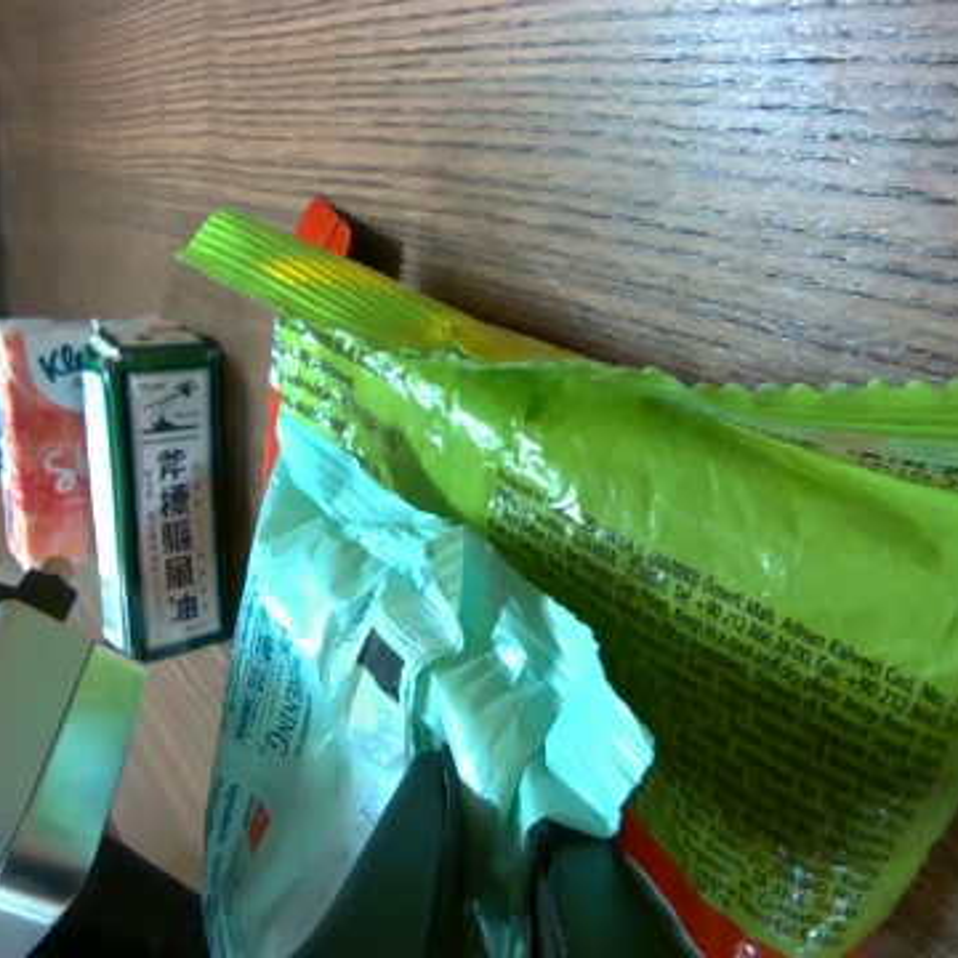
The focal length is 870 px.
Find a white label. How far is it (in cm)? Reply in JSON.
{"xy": [166, 395], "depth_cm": 24.1}
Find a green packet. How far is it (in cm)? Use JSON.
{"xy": [839, 554], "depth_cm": 8.8}
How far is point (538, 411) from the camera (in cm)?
11.0
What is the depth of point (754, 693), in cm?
9.2
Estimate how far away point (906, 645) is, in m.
0.083
